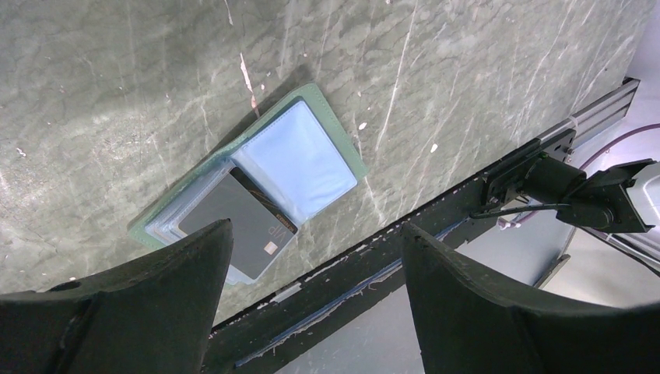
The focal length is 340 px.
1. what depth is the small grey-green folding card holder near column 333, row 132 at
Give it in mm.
That's 251 mm.
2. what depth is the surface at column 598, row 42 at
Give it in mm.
It's about 432 mm away.
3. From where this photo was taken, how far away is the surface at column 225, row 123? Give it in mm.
220 mm from the camera.
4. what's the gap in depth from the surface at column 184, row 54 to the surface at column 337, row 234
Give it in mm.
Just about 149 mm.
